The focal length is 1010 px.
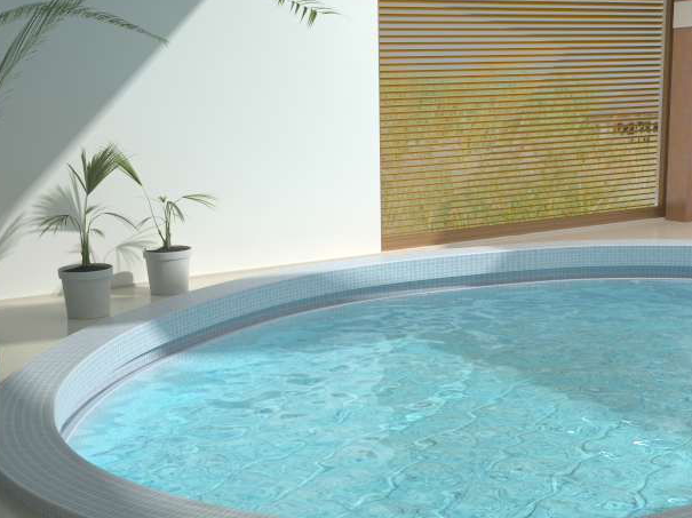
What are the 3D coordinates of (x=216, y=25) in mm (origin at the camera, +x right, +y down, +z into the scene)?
(-1135, -2042, 8926)

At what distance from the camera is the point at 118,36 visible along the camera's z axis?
847 centimetres

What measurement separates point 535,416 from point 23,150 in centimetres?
471

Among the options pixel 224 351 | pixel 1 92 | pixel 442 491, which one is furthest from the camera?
pixel 1 92

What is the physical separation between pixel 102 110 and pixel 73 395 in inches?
133

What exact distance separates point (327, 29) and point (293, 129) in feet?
3.24

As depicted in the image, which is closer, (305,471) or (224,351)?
(305,471)

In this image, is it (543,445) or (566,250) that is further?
(566,250)

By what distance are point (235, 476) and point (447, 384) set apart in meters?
1.97

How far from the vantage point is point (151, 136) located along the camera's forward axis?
8.74 m

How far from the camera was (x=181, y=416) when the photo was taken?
6034 mm

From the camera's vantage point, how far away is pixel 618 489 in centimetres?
485

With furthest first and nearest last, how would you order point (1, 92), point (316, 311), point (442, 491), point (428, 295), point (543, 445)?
point (428, 295)
point (316, 311)
point (1, 92)
point (543, 445)
point (442, 491)

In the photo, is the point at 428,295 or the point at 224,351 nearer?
the point at 224,351

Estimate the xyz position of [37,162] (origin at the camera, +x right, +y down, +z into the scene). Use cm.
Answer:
(-253, -79, 825)

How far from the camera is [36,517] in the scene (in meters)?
3.99

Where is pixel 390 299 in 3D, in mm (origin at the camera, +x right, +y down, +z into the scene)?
(405, 368, 9304)

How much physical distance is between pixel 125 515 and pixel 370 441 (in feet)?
6.55

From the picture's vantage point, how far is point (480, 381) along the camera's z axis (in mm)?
6664

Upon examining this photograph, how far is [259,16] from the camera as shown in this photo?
9.13m

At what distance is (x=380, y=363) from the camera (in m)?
7.15

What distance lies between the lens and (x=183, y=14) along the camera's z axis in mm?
8752

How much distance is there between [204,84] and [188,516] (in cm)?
576
